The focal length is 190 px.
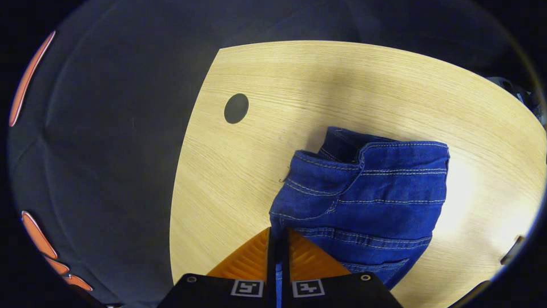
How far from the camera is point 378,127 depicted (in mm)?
158

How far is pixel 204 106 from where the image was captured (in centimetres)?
31.5

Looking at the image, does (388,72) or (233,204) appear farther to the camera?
(233,204)

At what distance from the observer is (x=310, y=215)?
0.499 ft

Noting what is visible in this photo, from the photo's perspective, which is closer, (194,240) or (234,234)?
(234,234)

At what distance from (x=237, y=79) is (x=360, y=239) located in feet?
0.985

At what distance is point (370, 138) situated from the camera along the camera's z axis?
155mm

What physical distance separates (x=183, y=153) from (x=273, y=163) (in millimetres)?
221

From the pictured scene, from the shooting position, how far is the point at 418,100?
13.3cm

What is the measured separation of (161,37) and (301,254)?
352mm

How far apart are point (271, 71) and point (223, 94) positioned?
0.099 metres

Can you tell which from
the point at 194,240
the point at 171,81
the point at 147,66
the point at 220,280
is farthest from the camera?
the point at 194,240

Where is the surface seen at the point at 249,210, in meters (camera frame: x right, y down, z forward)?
(-0.033, 0.087, 0.237)

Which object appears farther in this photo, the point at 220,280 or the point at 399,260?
the point at 399,260

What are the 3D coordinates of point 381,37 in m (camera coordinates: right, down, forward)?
(0.320, -0.395, 0.364)

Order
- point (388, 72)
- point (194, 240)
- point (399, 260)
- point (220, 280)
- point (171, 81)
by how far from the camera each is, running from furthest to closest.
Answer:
point (194, 240) > point (171, 81) > point (388, 72) > point (399, 260) > point (220, 280)

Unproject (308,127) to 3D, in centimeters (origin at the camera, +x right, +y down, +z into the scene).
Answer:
(4.0, -3.4, 20.0)

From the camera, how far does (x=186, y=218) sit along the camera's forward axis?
329 millimetres

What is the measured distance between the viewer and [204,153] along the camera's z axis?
302mm

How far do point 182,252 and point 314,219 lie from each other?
383mm

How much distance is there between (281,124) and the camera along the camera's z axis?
22.1cm

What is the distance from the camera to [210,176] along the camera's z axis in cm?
28.7

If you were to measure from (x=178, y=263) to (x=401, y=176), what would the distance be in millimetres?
548
